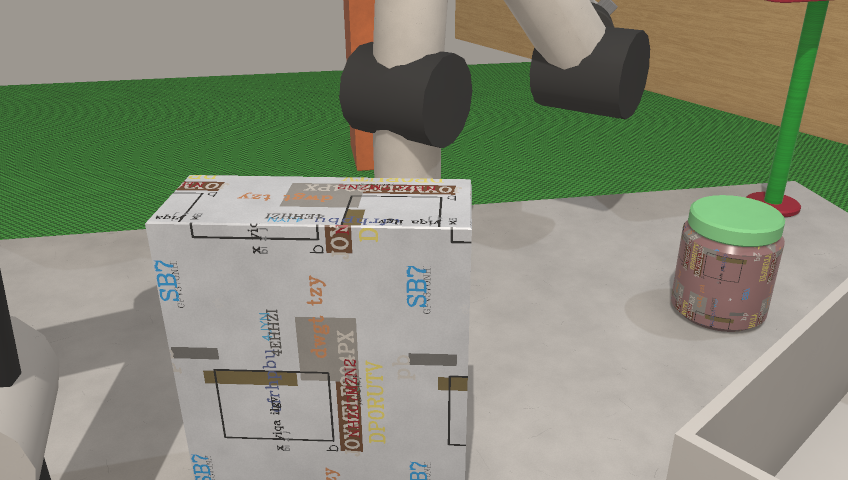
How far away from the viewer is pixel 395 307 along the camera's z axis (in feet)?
1.19

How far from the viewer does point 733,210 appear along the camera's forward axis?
59.8 centimetres

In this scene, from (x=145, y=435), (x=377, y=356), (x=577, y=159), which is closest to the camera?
(x=377, y=356)

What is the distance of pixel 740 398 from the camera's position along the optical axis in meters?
0.35

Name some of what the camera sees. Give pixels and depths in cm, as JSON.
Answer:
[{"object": "jar", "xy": [728, 262], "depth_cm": 57.6}]

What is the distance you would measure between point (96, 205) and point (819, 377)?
2.82m

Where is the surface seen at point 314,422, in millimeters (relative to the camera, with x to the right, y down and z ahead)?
(-60, 99, 399)

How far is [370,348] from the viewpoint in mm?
375

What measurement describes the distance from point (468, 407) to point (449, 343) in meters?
0.17

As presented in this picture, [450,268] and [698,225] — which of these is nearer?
[450,268]

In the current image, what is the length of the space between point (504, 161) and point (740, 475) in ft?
9.76

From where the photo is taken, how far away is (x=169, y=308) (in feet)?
1.22

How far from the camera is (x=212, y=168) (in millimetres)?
3176

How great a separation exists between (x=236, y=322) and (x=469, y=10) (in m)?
5.37

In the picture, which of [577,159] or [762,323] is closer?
[762,323]

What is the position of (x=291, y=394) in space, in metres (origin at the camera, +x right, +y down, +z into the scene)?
(-0.071, 0.083, 0.391)

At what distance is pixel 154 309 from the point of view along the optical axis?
2.113 feet

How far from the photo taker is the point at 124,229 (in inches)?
103.64
